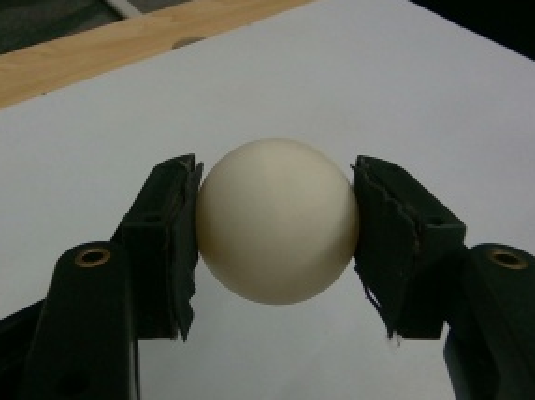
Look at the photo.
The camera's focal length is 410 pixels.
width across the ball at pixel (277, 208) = 0.036 m
